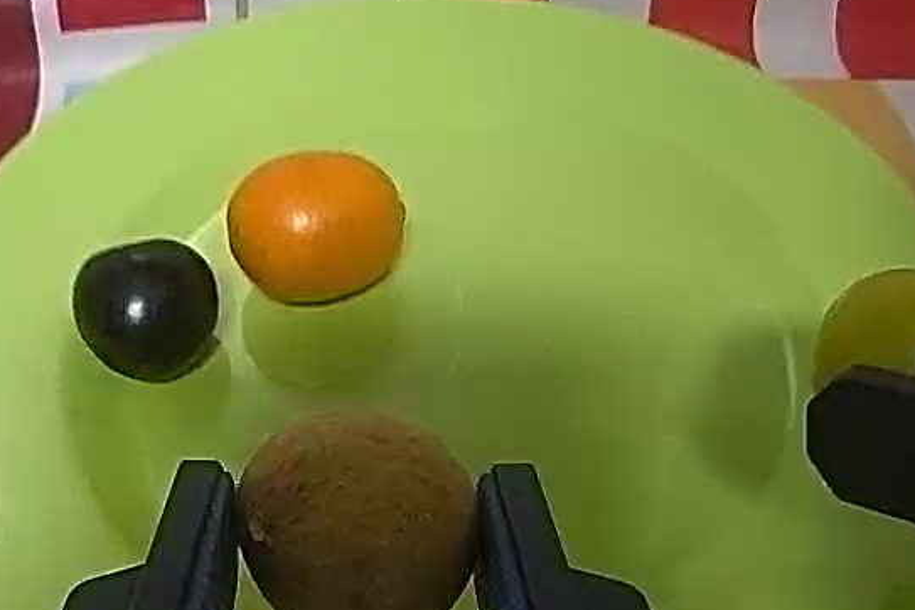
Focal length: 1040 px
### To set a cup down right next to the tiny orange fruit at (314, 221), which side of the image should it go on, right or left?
Left

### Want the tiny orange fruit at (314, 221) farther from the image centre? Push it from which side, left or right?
Right

